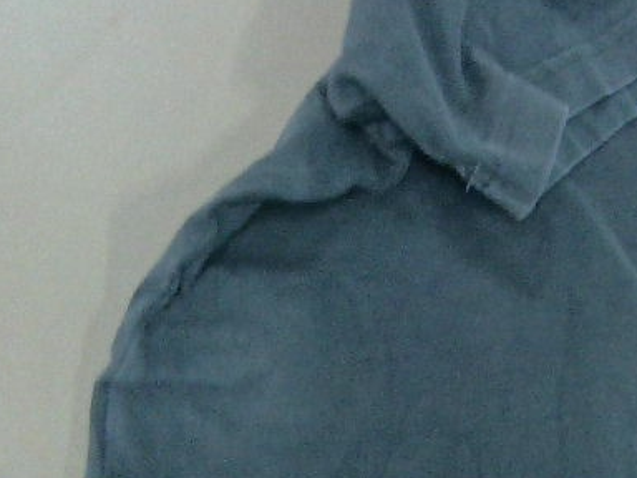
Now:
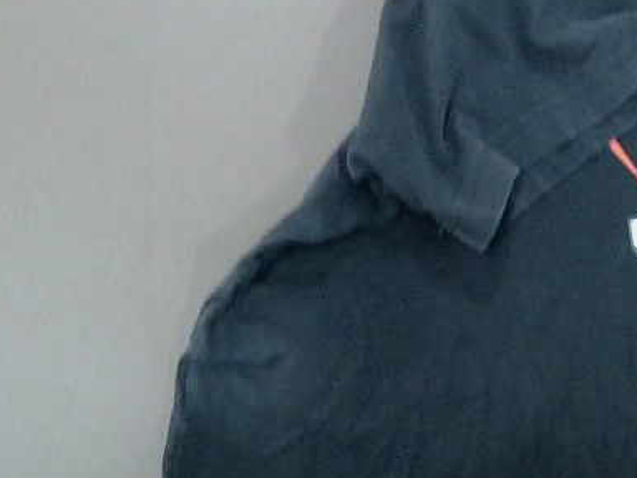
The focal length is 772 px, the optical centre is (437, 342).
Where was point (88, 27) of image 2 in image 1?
out of view
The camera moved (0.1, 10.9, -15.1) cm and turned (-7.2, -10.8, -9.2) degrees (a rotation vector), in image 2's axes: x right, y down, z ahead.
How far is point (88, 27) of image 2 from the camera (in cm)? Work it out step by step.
Same point in image 1: out of view, so can't triangulate
Depth ≈ 35.4 cm
